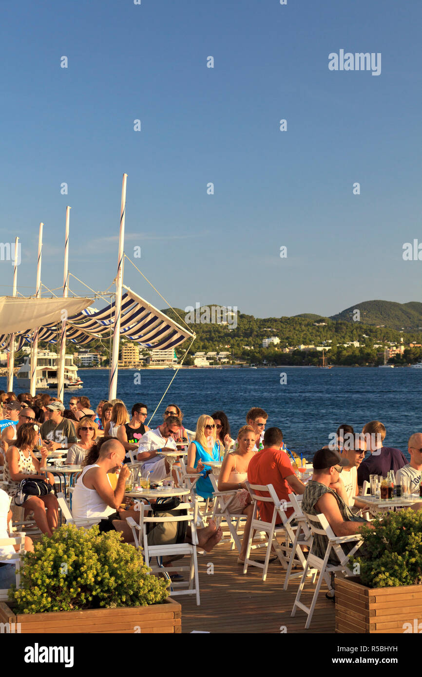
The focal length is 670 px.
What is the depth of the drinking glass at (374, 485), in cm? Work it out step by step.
Opposite edges: (373, 474), (375, 497)
Physical size ~ 17.7 cm
Size in the image = sqrt((375 - 373)**2 + (497 - 474)**2) = 23 px
Depth = focal length * physical size / size in the image = 670 * 17.7 / 23 = 515.6 cm
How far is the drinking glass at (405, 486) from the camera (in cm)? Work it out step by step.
Opposite edges: (403, 475), (406, 498)
Physical size ~ 18.0 cm
Size in the image = sqrt((406 - 403)**2 + (498 - 475)**2) = 23 px
Depth = focal length * physical size / size in the image = 670 * 18.0 / 23 = 524.3 cm
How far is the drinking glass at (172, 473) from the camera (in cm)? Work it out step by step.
Opposite edges: (170, 455), (173, 487)
Physical size ~ 38.8 cm
Size in the image = sqrt((173 - 170)**2 + (487 - 455)**2) = 32 px
Depth = focal length * physical size / size in the image = 670 * 38.8 / 32 = 812.4 cm
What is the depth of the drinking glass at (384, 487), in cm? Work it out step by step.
Opposite edges: (384, 478), (383, 499)
Physical size ~ 15.7 cm
Size in the image = sqrt((384 - 383)**2 + (499 - 478)**2) = 21 px
Depth = focal length * physical size / size in the image = 670 * 15.7 / 21 = 500.9 cm
